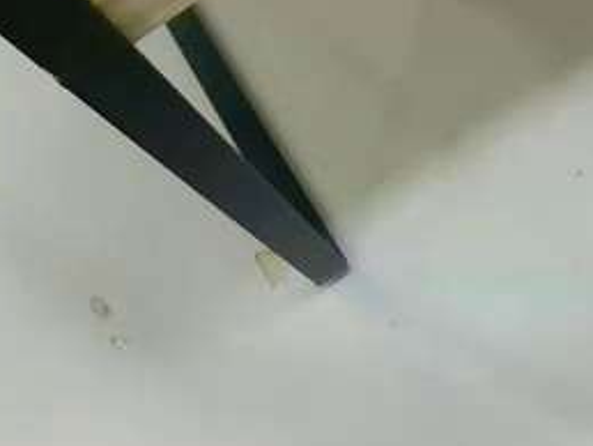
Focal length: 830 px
Q: Depth of the point at (421,428) from the viewer (inches)?
A: 9.3 inches.
Q: Pick the farther one: the point at (14,359) or the point at (561,362).
A: The point at (14,359).
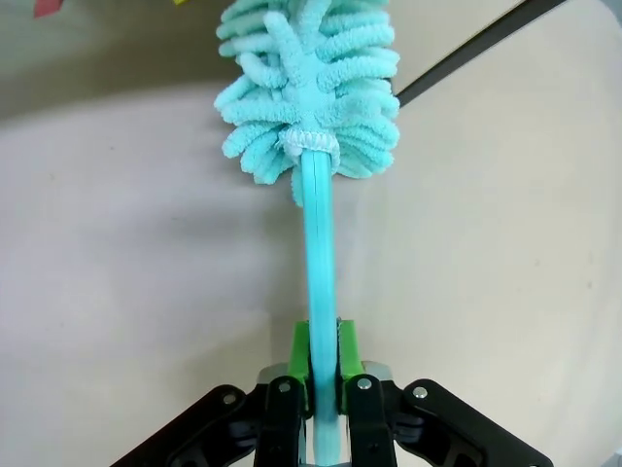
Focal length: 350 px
Q: Depth of the point at (246,303) from the viewer (inches)?
A: 6.7 inches.
Q: Pick the farther one: the point at (40,428) or the point at (247,30).
A: The point at (40,428).
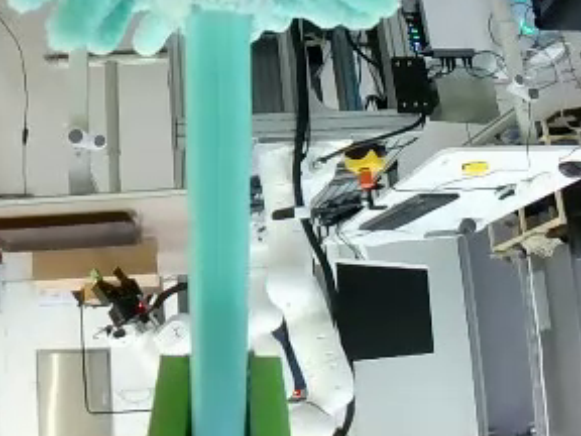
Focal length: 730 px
Q: Depth of the point at (130,279) from the viewer (inches)?
A: 75.6 inches.
Q: Pick the farther one: the point at (539,313) or the point at (79,283).
A: The point at (539,313).
